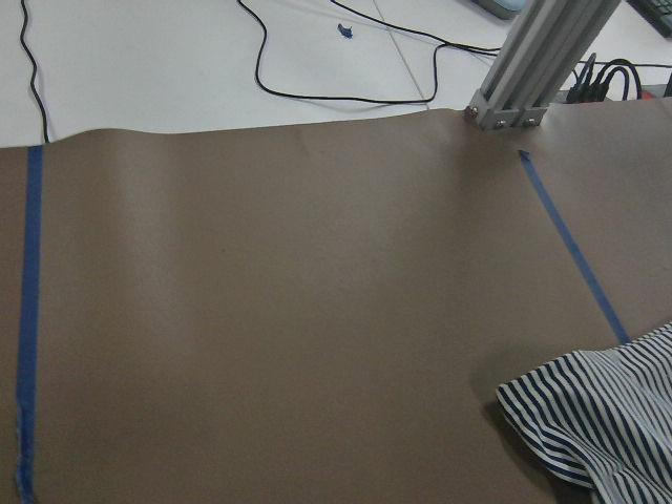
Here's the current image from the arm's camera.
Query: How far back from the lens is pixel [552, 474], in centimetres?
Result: Close to 30.3 cm.
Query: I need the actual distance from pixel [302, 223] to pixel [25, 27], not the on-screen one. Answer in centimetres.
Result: Roughly 47.3 cm.
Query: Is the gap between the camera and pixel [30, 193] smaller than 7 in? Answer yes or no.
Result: No.
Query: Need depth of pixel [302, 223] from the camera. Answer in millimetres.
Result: 370 mm or so.
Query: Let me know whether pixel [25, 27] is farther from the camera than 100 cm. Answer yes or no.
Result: No.
